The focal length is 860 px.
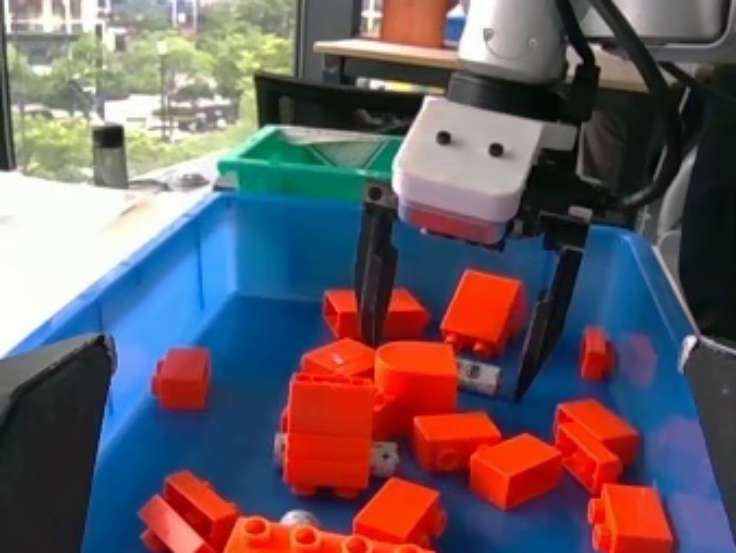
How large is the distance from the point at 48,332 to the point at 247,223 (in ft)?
0.671

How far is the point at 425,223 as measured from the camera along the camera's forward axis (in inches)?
12.76

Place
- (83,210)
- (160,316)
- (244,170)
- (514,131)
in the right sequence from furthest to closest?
(83,210) > (244,170) > (160,316) > (514,131)

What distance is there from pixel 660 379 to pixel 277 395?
0.159 metres

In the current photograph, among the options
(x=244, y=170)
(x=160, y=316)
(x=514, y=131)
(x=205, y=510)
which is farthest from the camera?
(x=244, y=170)

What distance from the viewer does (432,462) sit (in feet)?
1.070

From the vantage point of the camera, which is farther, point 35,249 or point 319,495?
point 35,249

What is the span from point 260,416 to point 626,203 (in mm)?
169

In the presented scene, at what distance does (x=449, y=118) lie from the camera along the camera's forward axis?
32.3 centimetres

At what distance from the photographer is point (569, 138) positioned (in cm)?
33.8

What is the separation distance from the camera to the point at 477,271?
0.464 m

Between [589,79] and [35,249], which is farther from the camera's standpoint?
[35,249]

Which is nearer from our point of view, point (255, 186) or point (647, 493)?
point (647, 493)

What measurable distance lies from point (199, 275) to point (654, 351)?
8.75 inches

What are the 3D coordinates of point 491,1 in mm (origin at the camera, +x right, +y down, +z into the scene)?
(46, -105, 334)

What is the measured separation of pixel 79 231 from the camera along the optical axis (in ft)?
1.957

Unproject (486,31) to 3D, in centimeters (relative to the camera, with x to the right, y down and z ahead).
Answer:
(4.5, -9.3, 33.5)

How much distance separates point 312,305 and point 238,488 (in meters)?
0.179

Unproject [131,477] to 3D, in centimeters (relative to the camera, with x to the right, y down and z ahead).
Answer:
(-8.6, 7.4, 30.8)

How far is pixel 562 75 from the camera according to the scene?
338 millimetres

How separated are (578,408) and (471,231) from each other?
9.0 cm

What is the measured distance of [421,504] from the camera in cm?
28.2

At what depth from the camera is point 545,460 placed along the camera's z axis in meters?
0.316
